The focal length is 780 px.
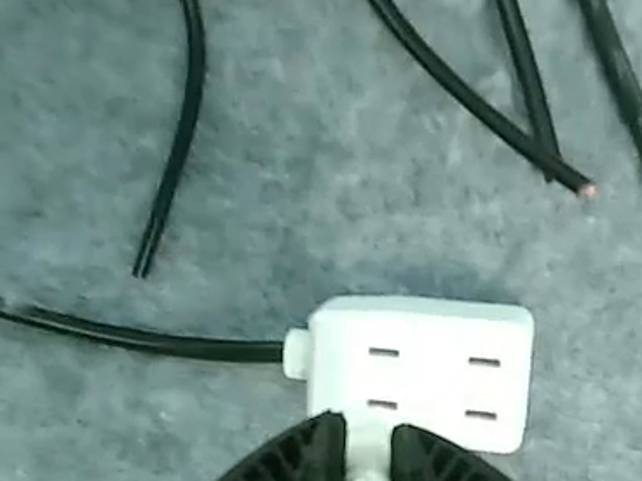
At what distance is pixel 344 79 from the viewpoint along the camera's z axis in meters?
0.181

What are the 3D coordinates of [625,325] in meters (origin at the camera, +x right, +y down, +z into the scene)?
(0.069, 0.019, 0.172)

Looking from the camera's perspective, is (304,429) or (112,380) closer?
(304,429)

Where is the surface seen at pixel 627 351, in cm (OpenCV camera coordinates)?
(7.0, 2.5, 17.2)

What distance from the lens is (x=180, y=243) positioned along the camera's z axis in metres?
0.197

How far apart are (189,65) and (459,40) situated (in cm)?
6.1

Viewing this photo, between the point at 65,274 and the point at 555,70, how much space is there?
0.127 meters

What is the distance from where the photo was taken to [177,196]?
0.641 feet

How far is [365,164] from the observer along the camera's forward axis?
0.599ft

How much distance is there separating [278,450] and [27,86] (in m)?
0.125

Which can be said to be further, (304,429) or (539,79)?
(539,79)

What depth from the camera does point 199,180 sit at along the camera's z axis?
7.62 inches

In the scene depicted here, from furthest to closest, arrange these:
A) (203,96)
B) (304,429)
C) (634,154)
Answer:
(203,96) → (634,154) → (304,429)

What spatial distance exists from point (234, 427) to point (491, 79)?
0.345ft

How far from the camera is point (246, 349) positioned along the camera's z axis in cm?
19.1

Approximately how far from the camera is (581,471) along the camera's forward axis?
178 millimetres

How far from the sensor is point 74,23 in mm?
196

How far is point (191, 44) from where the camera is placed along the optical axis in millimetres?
186

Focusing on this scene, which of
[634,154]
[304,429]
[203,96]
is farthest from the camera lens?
[203,96]

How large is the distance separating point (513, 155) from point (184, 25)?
3.18 inches

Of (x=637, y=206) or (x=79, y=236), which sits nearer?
(x=637, y=206)

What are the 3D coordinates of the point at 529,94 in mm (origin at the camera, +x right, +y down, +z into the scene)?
(45, -31, 167)
